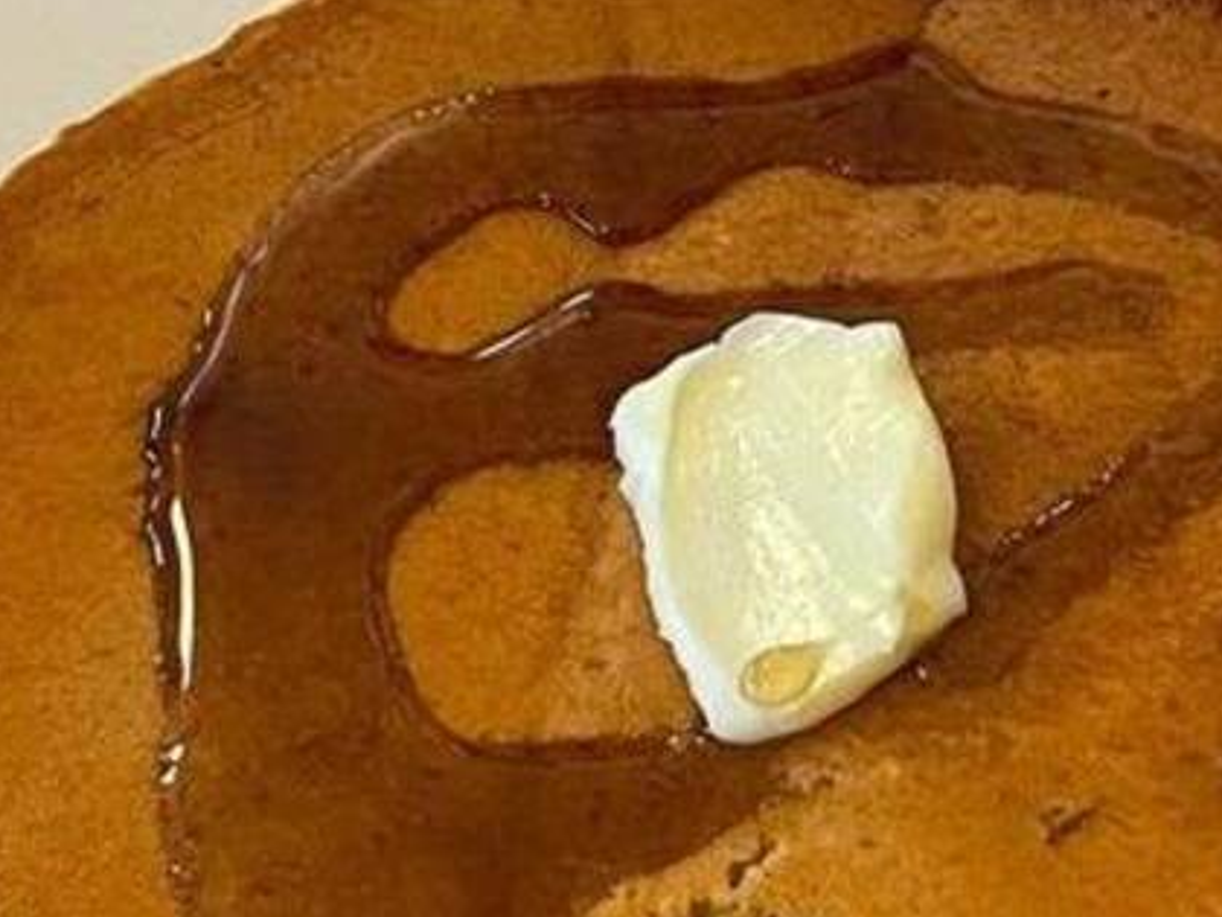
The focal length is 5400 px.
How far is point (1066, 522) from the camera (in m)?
0.54
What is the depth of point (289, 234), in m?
0.57
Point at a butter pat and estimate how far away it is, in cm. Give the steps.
Pixel: (789, 516)
Edges: (781, 318), (798, 729)
Span in the image = sqrt((798 - 781)**2 + (729 - 318)**2) = 411 px
Physical span ~ 4.1 cm
Distance from the camera = focal length * physical span / span in the image = 5400 * 4.1 / 411 = 53.9 cm
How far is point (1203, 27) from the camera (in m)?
0.59
